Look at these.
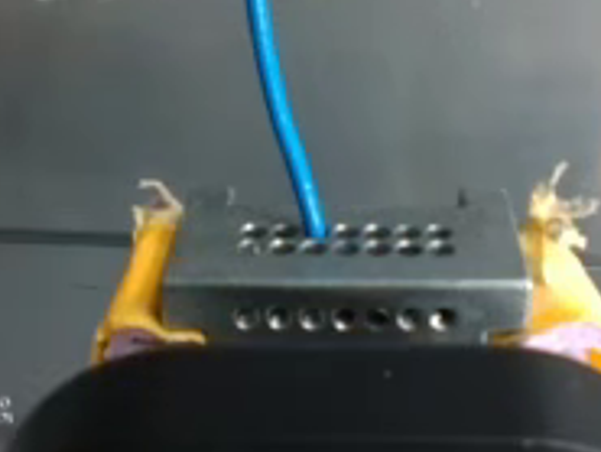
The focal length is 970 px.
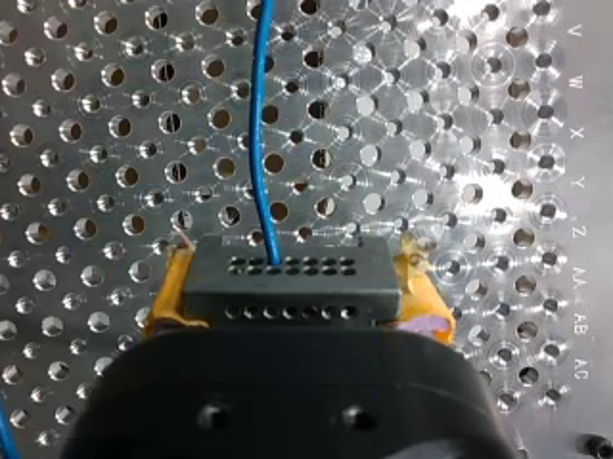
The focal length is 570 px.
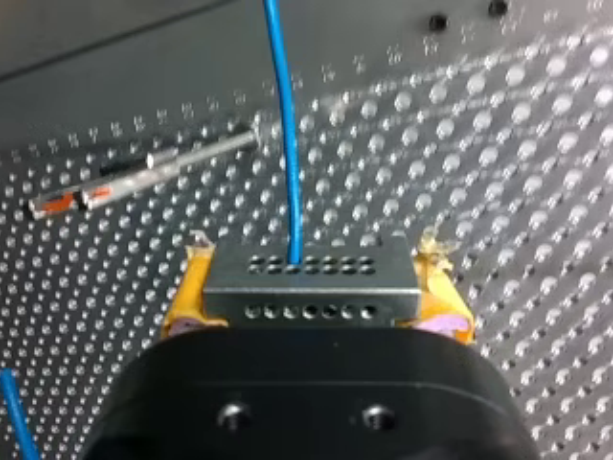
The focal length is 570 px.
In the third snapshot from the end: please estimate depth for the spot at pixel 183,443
approximately 7.8cm

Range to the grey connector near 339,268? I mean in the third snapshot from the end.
approximately 11.3cm

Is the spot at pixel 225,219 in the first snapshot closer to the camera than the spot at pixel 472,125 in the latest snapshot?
yes

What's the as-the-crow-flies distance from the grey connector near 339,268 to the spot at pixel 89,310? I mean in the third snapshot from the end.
approximately 18.8cm

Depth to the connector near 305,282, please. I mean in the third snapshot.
approximately 11.1cm

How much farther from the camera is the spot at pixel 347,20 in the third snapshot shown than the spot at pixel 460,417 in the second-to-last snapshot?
25.0cm

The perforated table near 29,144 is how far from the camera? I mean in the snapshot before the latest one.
approximately 23.1cm

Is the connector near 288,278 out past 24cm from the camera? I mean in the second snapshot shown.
no

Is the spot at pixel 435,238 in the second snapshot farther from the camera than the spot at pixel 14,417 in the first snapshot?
no

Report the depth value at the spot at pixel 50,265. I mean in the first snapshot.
approximately 28.9cm

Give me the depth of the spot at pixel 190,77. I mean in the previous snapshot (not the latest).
approximately 23.0cm

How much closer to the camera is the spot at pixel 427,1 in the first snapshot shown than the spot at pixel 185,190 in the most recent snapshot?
16.5cm

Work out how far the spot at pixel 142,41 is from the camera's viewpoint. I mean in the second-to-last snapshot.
approximately 22.8cm

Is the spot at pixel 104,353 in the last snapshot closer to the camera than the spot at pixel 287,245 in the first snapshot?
no

